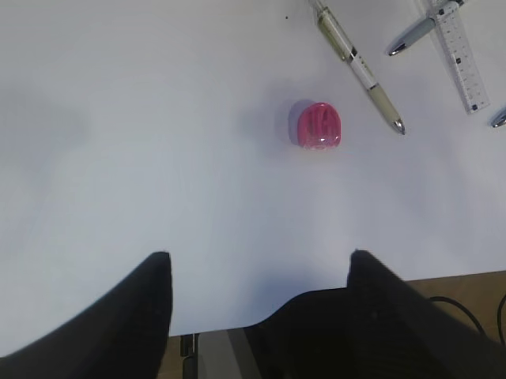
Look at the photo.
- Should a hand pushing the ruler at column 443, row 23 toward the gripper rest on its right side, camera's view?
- Yes
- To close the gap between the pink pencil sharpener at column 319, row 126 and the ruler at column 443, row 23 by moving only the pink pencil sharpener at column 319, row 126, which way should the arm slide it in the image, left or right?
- Right
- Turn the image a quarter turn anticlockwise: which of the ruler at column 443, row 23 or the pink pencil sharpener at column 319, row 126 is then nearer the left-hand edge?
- The ruler
